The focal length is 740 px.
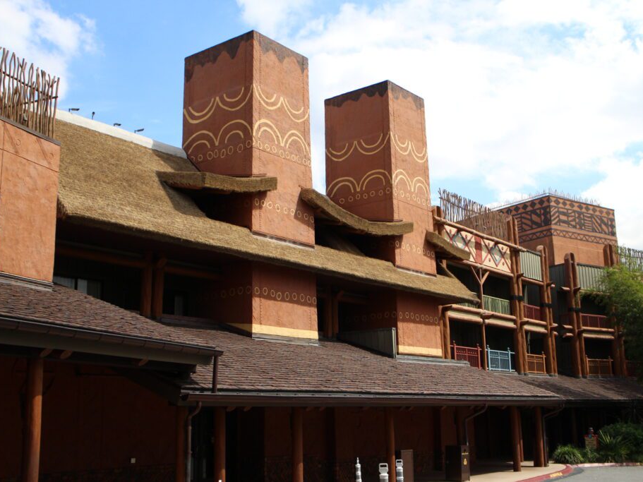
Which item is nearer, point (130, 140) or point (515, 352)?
point (130, 140)

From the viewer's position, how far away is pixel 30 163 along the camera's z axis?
46.2ft

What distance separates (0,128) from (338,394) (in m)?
8.82

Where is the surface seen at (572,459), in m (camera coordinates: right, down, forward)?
(9.90, 8.59, 29.05)

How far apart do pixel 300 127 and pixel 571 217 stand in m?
31.2

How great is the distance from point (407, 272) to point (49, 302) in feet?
50.4

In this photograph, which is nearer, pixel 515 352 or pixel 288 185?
pixel 288 185

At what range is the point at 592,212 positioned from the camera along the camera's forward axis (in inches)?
2008

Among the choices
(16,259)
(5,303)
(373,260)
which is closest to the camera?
(5,303)

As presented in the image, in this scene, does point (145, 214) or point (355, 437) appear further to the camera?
point (355, 437)

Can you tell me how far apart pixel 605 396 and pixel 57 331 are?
29.5 metres

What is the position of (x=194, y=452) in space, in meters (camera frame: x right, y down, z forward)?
(-3.10, 5.15, 18.14)

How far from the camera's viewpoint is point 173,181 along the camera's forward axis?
1948 centimetres

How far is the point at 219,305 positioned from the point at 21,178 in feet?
23.6

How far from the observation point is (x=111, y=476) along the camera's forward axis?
1551 cm

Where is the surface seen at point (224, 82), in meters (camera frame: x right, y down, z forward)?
(-2.91, -4.75, 22.21)

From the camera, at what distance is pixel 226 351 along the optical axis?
16593mm

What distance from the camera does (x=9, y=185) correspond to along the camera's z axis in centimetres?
1356

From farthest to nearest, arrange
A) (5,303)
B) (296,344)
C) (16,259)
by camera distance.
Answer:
1. (296,344)
2. (16,259)
3. (5,303)

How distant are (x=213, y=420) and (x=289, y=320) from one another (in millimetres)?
3393

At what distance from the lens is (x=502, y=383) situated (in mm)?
24871

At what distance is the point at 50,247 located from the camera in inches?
556

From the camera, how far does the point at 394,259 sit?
25.6m
